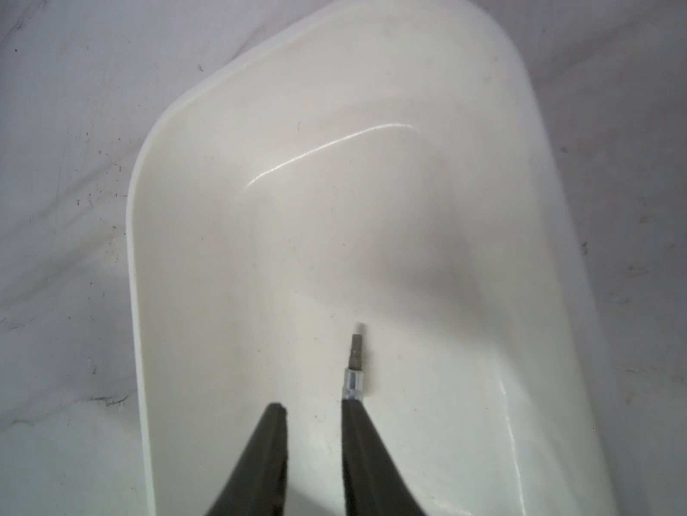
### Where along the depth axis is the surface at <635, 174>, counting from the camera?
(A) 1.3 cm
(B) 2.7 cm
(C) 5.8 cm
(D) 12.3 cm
(D) 12.3 cm

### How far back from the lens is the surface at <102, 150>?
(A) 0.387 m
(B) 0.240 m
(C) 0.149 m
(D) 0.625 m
(B) 0.240 m

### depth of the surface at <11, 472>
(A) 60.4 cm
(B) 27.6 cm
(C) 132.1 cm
(B) 27.6 cm

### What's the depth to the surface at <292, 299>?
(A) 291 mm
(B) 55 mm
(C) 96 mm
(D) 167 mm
(D) 167 mm

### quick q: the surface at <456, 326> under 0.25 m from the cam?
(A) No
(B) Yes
(B) Yes

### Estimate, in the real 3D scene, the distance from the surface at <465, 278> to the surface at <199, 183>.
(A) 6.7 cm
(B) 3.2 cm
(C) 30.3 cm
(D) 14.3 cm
(D) 14.3 cm

